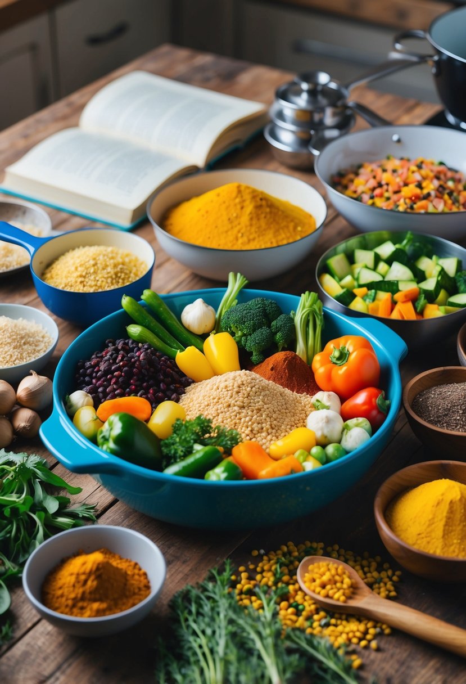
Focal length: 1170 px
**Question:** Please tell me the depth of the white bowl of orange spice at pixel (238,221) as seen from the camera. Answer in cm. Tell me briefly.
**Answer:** 151 cm.

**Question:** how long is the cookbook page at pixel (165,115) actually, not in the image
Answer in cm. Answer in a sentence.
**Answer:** It comes to about 27 cm.

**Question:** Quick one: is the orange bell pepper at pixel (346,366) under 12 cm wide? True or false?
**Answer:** true

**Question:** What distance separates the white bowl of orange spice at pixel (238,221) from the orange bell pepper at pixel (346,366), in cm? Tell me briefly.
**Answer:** Just about 32 cm.

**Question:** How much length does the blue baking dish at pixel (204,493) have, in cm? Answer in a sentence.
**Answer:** That's around 34 cm.

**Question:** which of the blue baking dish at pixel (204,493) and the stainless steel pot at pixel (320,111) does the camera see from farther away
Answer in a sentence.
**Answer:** The stainless steel pot is the more distant one.

